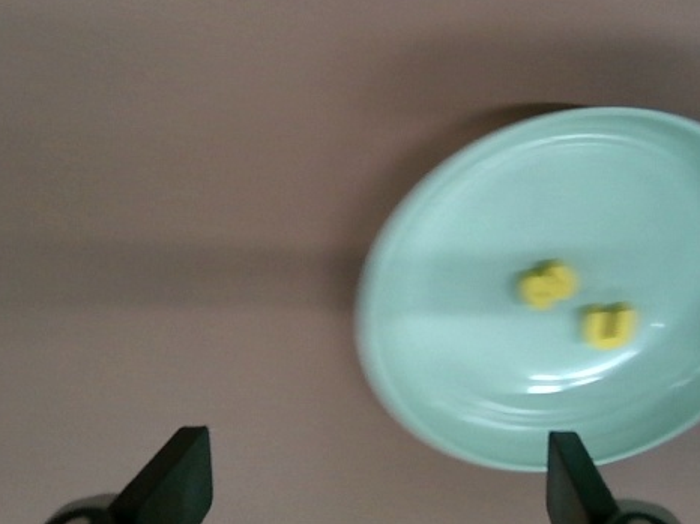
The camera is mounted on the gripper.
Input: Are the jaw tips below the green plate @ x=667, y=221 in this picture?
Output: Yes.
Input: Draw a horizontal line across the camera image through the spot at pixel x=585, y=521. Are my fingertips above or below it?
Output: In the camera image, the fingertips are above the spot at pixel x=585, y=521.
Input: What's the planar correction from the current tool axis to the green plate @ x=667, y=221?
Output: You'd go 5.0 in to the right and 2.0 in up.
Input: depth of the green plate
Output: Around 10.7 in.
